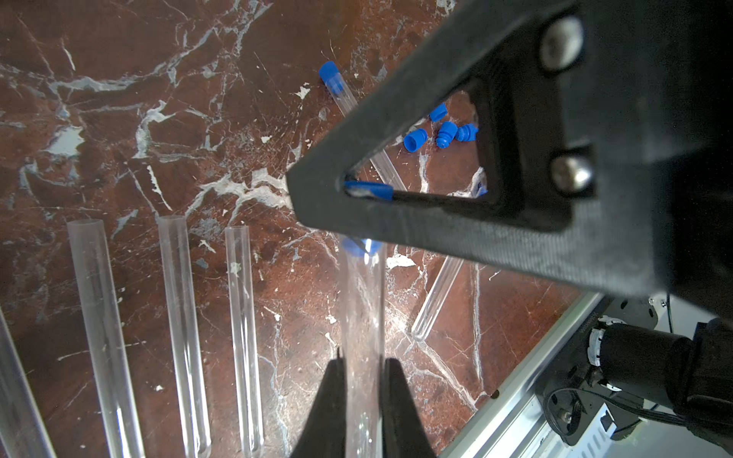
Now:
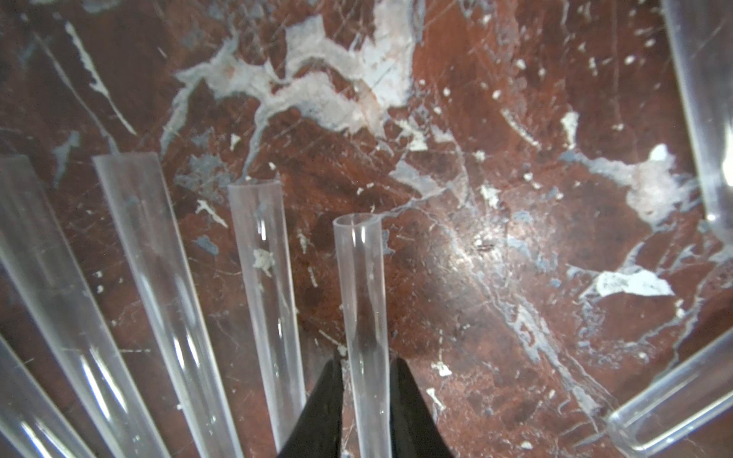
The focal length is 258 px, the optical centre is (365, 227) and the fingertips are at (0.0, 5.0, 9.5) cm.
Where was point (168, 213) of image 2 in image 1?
[185, 247]
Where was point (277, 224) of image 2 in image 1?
[245, 247]
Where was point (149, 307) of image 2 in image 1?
[169, 309]
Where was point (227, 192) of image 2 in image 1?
[218, 235]
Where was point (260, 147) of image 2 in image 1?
[237, 214]
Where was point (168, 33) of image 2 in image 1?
[199, 171]
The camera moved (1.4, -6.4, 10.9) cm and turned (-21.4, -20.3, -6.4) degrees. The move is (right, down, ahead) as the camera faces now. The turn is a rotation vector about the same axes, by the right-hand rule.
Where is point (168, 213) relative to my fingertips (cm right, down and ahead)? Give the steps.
In image 1: (185, 247)
Lens distortion: small
Without the rotation = (185, 247) rotated by (21.4, 20.3, 6.4) degrees = (297, 138)
Parallax in x = 297 - 168 = 129 px
Pixels from centre = 297 - 365 = -68 px
Depth = (focal length * move right - pixels from centre * move ahead) / parallax = (258 * 1.4 - (-68) * 10.9) / 129 = (361.2 - (-741.2)) / 129 = 1102.4 / 129 = 8.5 cm
Right of the camera = (x - centre x) * depth / focal length = (168 - 365) * 8.5 / 258 = -6.5 cm
Down from the camera = (y - centre y) * depth / focal length = (213 - 227) * 8.5 / 258 = -0.5 cm
From the fingertips = (right, down, depth) - fingertips = (-6.5, -0.5, 8.5) - (0.0, 5.0, 9.5) = (-6.5, -5.5, -1.0) cm
Between the fingers? no
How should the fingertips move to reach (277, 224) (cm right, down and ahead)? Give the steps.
In image 1: (245, 247)
Lens distortion: small
Without the rotation = (245, 247) rotated by (21.4, 20.3, 6.4) degrees = (346, 142)
Parallax in y = 142 - 224 = -82 px
Pixels from centre = 142 - 227 = -85 px
Depth = (focal length * move down - pixels from centre * move ahead) / parallax = (258 * (-6.4) - (-85) * 10.9) / (-82) = (-1651.2 - (-926.5)) / (-82) = -724.7 / (-82) = 8.8 cm
Right of the camera = (x - centre x) * depth / focal length = (277 - 365) * 8.8 / 258 = -3.0 cm
Down from the camera = (y - centre y) * depth / focal length = (224 - 227) * 8.8 / 258 = -0.1 cm
From the fingertips = (right, down, depth) - fingertips = (-3.0, -0.1, 8.8) - (0.0, 5.0, 9.5) = (-3.0, -5.1, -0.7) cm
Between the fingers? no
